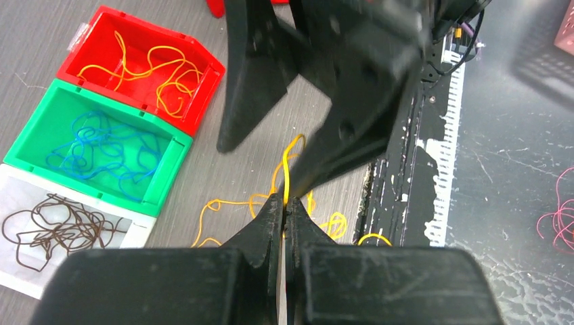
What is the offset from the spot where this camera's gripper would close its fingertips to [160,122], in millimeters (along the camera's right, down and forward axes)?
(-163, -72, 230)

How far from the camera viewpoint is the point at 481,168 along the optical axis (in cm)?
47.4

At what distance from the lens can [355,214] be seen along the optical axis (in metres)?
0.446

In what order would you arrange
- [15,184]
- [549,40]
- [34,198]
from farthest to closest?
[549,40] > [34,198] > [15,184]

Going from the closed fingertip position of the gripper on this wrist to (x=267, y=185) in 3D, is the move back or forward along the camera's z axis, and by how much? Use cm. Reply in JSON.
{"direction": "forward", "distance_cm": 29.6}

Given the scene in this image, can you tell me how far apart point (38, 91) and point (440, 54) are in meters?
0.661

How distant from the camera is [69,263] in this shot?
3.4cm

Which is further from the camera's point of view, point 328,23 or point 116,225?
point 116,225

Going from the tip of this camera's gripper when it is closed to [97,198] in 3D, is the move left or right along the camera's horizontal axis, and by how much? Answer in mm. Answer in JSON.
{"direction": "left", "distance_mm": 223}

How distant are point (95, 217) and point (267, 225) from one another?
16.02 inches

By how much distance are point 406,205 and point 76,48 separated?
51.6cm

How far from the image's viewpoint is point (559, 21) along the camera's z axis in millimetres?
549

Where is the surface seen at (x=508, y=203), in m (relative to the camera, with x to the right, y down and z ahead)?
(0.357, 0.063, 0.465)

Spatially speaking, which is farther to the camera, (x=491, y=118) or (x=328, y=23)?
(x=491, y=118)

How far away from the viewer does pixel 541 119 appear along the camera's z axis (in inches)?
19.77

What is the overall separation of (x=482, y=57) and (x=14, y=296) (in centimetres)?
81.5

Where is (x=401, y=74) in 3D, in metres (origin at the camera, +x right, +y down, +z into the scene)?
(0.040, -0.031, 0.102)

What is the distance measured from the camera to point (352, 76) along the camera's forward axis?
0.376 ft

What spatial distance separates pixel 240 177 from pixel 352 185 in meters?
0.174

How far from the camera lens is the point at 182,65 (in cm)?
43.9

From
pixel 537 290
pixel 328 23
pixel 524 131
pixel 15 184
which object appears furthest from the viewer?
pixel 524 131

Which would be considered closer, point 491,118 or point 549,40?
point 491,118

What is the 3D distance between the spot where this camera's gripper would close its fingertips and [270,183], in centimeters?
29.8

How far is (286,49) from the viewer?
0.179 m

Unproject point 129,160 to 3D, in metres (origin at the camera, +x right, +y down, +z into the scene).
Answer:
(-0.234, -0.006, 0.433)

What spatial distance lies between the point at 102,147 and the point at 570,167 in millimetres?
753

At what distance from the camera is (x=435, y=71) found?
0.501 metres
